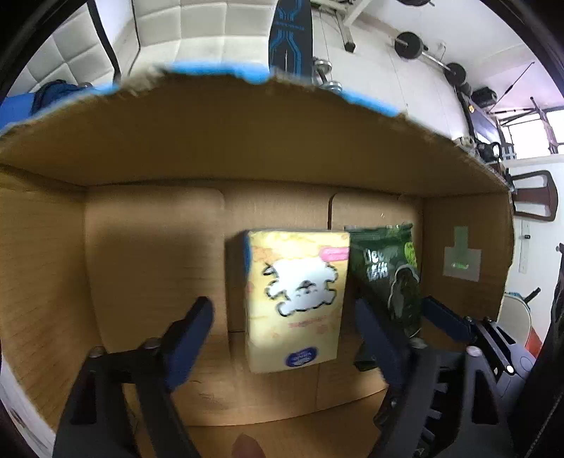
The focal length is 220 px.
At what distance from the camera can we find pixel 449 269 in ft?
0.531

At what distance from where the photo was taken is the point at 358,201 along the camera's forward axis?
178mm

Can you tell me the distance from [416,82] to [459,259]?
1.901 meters

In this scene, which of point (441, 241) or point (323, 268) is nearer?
point (323, 268)

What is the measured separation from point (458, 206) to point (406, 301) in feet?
0.346

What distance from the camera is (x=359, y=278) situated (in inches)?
5.62

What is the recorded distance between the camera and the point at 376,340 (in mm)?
89

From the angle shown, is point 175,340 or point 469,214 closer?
point 175,340

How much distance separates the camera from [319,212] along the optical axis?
0.172m

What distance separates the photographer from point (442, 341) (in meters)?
0.156

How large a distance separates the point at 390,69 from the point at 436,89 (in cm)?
65.0

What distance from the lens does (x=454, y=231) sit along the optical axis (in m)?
0.158

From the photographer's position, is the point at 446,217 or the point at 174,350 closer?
the point at 174,350

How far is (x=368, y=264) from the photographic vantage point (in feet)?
0.466

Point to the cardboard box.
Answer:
[140, 246]

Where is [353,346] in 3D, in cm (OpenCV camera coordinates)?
(6.8, 10.7, 18.9)

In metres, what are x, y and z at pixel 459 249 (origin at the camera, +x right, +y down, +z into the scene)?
(0.161, 0.009, 0.152)

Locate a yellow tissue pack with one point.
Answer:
[295, 299]

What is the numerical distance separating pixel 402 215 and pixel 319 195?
0.092 metres
